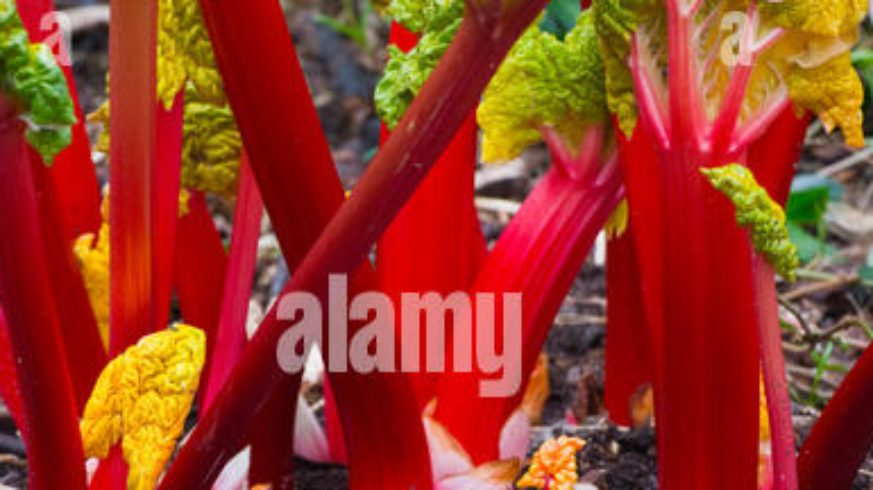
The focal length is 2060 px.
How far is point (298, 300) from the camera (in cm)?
73.7
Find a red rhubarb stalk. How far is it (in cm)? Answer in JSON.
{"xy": [35, 382], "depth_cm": 73.8}
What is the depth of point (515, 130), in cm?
87.8
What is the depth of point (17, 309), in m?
0.727
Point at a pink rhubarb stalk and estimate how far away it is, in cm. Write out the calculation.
Location: (536, 280)
Endpoints: (461, 443), (602, 130)
Size in the image = sqrt((602 - 461)^2 + (443 - 130)^2) = 343 px
Physical size ≈ 14.6 cm
Distance from the camera = focal length * physical size / size in the image = 2060 * 14.6 / 343 = 87.7 cm
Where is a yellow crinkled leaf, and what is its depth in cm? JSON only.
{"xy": [146, 404], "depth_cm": 78.0}
